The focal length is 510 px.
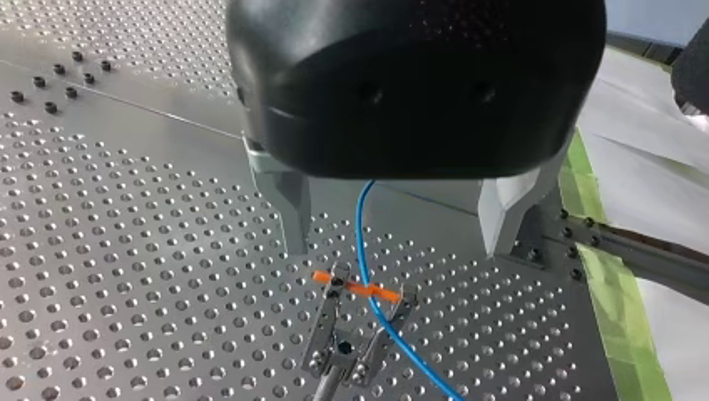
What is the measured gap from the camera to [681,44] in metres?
1.035

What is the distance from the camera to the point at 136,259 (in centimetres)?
36.0

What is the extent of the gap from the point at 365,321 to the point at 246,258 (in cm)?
10.2

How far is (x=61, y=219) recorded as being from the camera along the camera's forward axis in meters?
0.369

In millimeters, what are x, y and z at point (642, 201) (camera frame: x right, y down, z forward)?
(337, -18, 609)

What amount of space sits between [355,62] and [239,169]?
403 mm

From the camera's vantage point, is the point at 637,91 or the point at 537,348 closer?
the point at 537,348

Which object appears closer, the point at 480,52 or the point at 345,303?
the point at 480,52

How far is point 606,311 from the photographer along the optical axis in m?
0.449

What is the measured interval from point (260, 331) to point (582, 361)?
252 millimetres

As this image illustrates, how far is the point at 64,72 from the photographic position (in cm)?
49.4

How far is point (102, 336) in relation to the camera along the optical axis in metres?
0.313

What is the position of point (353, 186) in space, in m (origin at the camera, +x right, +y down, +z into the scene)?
(-0.006, -0.029, 0.486)

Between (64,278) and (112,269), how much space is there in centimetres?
2.9

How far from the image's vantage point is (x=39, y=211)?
36.8 centimetres

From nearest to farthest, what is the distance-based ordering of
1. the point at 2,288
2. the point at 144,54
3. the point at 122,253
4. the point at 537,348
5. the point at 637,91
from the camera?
the point at 2,288 → the point at 122,253 → the point at 537,348 → the point at 144,54 → the point at 637,91

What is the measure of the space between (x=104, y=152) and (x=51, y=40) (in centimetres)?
19.1

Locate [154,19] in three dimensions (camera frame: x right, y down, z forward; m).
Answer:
(-0.249, -0.239, 0.619)

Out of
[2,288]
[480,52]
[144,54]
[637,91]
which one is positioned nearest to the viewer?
[480,52]

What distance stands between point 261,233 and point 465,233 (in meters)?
0.192

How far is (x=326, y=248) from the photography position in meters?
0.417

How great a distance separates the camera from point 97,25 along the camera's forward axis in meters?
0.574
